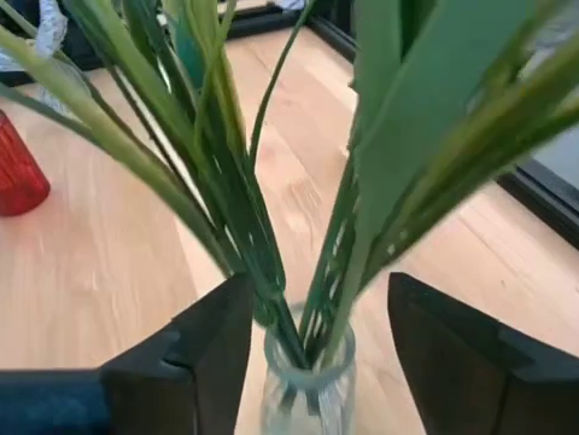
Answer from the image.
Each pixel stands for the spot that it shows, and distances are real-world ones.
range the spot at pixel (402, 180) to the spot at pixel (71, 242) ... 34.8 centimetres
distance from camera to the spot at pixel (247, 323) ... 9.6 centimetres
true distance the spot at pixel (328, 32) to the spot at pixel (263, 291) ... 60.3 centimetres
spatial distance the spot at pixel (158, 249) to the spot at pixel (308, 206) ... 14.3 centimetres
the spot at pixel (328, 32) depth estimate ... 63.6 centimetres
